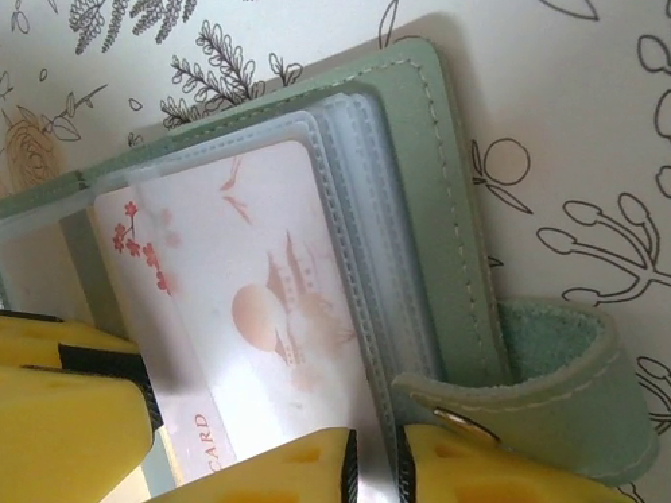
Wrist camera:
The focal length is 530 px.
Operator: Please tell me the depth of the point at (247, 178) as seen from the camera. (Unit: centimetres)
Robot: 8.7 centimetres
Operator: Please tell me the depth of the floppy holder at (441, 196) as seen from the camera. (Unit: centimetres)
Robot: 7.7 centimetres
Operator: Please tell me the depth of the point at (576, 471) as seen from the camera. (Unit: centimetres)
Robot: 7.0 centimetres
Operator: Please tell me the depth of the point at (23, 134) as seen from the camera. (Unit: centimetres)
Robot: 15.0 centimetres
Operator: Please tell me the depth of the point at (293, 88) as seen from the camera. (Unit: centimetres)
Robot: 9.1 centimetres
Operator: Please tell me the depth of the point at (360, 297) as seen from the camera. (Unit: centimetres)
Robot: 8.4 centimetres
